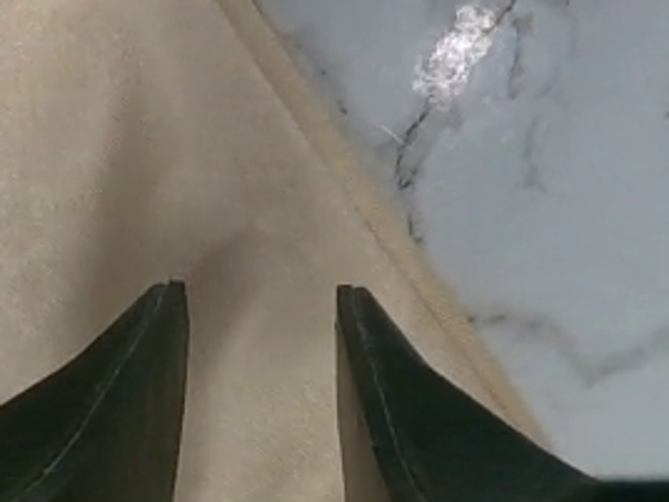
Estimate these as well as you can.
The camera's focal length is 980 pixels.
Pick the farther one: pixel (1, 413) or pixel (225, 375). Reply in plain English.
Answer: Depth comparison of pixel (1, 413) and pixel (225, 375): the farther is pixel (225, 375).
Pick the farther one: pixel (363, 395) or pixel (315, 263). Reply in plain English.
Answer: Depth comparison of pixel (363, 395) and pixel (315, 263): the farther is pixel (315, 263).
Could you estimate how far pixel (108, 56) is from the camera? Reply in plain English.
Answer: The range from the camera to pixel (108, 56) is 17.0 centimeters.
